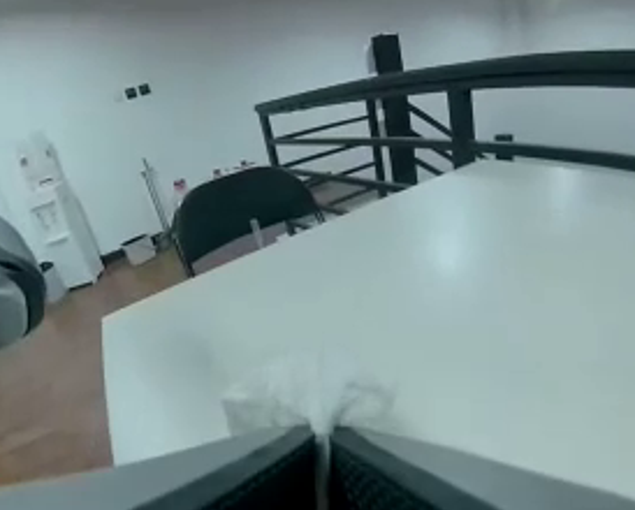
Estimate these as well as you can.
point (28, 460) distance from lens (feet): 3.6
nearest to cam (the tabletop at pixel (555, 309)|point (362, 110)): tabletop at pixel (555, 309)
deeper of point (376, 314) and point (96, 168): point (96, 168)
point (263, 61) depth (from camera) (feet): 9.7
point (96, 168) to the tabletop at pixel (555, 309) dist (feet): 10.2
